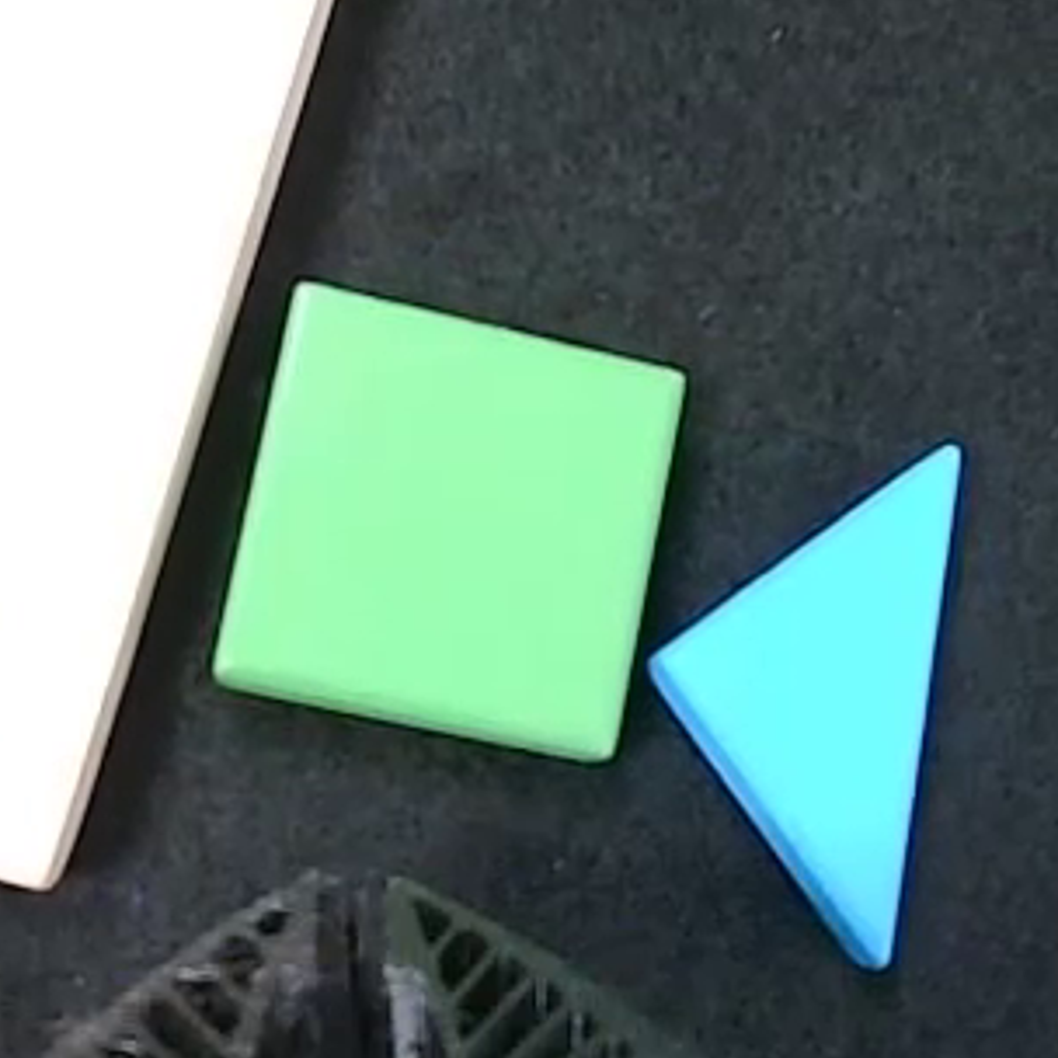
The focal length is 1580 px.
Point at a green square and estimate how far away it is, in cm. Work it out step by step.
Pixel: (464, 478)
Opposite edges: (254, 482), (649, 564)
Span in the image = √((649 - 254)² + (564 - 482)²) = 403 px
Real span ≈ 3.6 cm
Depth = focal length × real span / span in the image = 1580 × 3.6 / 403 = 14.1 cm
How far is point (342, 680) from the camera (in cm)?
14.1
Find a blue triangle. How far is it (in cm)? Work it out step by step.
Pixel: (795, 687)
Opposite edges: (651, 670), (926, 708)
Span in the image = √((926 - 651)² + (708 - 670)²) = 278 px
Real span ≈ 2.6 cm
Depth = focal length × real span / span in the image = 1580 × 2.6 / 278 = 14.8 cm
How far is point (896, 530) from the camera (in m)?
0.148
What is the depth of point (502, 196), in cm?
15.4
